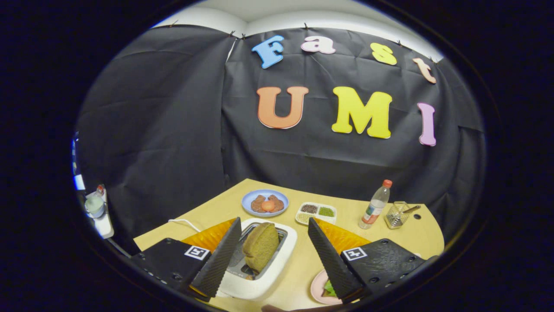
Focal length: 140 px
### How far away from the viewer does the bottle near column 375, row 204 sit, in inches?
roughly 14.6 inches

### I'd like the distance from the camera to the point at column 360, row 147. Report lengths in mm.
roughly 679 millimeters

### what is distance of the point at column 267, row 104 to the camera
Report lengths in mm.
roughly 793 millimeters

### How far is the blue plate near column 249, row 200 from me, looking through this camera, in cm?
roughly 57.6 centimeters

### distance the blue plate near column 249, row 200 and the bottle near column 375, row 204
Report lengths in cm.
roughly 50.6 centimeters

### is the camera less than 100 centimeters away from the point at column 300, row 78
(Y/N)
Y

